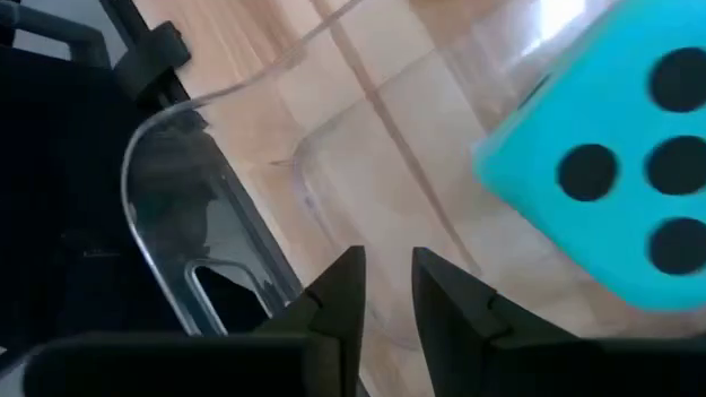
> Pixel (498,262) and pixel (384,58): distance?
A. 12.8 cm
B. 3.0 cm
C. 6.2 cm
A. 12.8 cm
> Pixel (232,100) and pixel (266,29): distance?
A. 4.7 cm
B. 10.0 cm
A. 4.7 cm
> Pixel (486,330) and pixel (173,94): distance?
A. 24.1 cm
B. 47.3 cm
A. 24.1 cm
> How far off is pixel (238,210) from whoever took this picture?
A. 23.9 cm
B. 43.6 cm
A. 23.9 cm
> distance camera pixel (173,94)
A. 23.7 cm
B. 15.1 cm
A. 23.7 cm
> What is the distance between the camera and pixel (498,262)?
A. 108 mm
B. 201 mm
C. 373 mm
B. 201 mm
